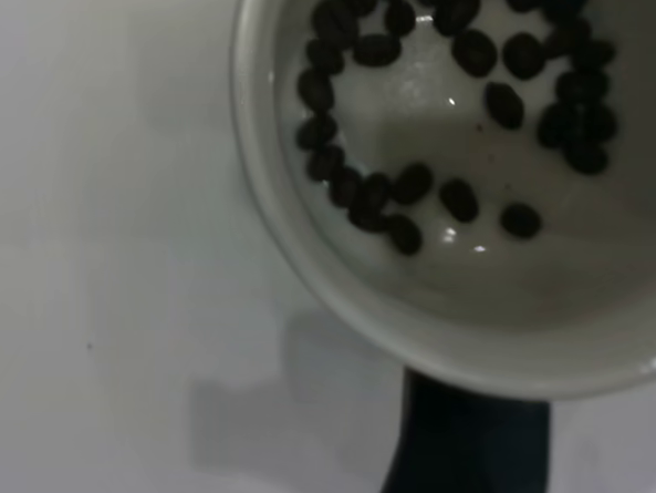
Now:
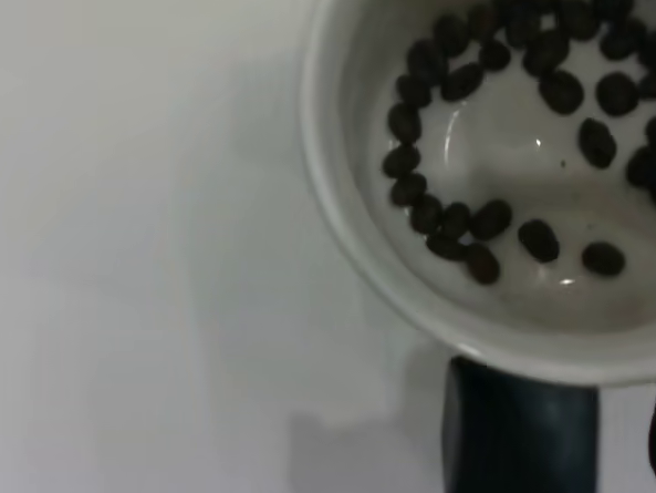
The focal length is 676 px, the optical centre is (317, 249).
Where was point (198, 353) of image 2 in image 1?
out of view
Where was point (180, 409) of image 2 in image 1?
out of view
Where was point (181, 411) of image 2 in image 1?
out of view
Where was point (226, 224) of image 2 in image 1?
out of view
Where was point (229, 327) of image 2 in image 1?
out of view
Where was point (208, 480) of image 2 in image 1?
out of view
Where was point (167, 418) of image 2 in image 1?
out of view
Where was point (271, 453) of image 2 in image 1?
out of view
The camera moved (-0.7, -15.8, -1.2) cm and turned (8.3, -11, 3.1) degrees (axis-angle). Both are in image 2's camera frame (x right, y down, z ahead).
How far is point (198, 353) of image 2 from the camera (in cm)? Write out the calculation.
Same point in image 1: out of view, so can't triangulate
Depth by eye ≈ 21.5 cm
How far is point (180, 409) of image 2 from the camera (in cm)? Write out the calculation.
Same point in image 1: out of view, so can't triangulate
Depth by eye ≈ 21.7 cm
